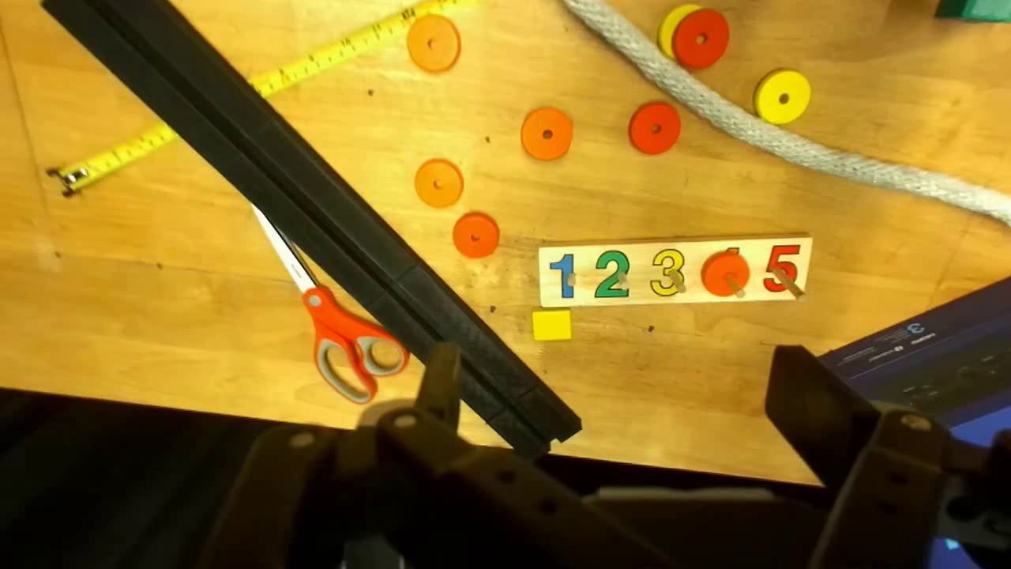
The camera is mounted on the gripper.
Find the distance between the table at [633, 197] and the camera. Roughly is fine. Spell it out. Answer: Forty-five centimetres
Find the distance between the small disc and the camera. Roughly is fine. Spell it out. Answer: Forty-six centimetres
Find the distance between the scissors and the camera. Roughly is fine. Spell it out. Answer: Fifty centimetres
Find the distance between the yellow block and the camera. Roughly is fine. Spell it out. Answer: Forty-nine centimetres
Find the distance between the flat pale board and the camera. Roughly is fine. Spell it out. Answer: Forty-six centimetres
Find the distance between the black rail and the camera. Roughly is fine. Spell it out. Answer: Forty-five centimetres
